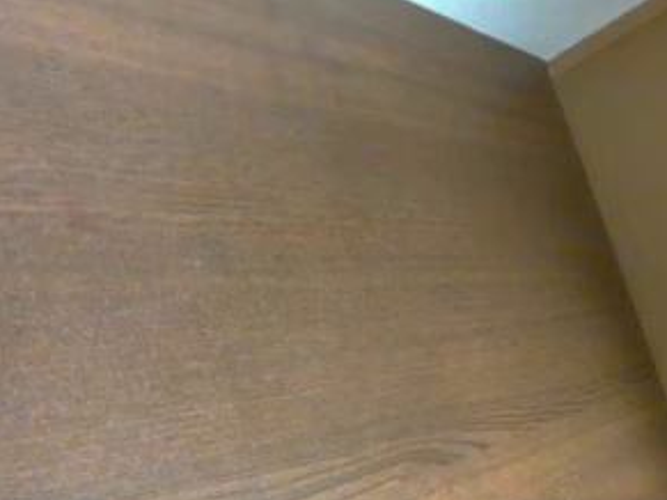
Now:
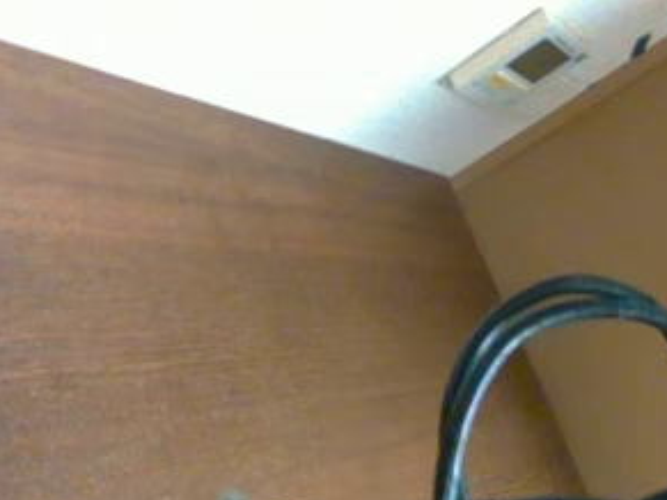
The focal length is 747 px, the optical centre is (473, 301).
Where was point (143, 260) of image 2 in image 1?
[186, 102]
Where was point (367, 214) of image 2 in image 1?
[450, 87]
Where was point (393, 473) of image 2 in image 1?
[456, 366]
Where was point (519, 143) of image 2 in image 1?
[626, 22]
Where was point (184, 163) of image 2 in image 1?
[242, 4]
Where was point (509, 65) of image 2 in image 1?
out of view
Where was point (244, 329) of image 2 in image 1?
[298, 191]
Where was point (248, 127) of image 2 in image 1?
out of view
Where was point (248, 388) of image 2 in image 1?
[298, 256]
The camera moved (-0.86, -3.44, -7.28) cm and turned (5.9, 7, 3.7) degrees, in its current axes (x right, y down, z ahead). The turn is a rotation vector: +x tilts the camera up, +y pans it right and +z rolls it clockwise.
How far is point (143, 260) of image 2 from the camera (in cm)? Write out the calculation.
In image 1: (186, 102)
Lens distortion: small
Without the rotation = (186, 102) rotated by (-5.9, -7, -3.7) degrees = (73, 196)
Disparity in x = 73 - 143 = -70 px
Pixels from centre = 73 - 473 = -400 px
Depth = (focal length * move right - pixels from centre * move ahead) / disparity = (747 * (-0.86) - (-400) * (-7.28)) / (-70) = (-642.42 - 2912) / (-70) = -3554.42 / (-70) = 50.8 cm
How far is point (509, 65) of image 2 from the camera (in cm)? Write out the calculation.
In image 1: out of view, so can't triangulate
Depth by eye ≈ 79.2 cm
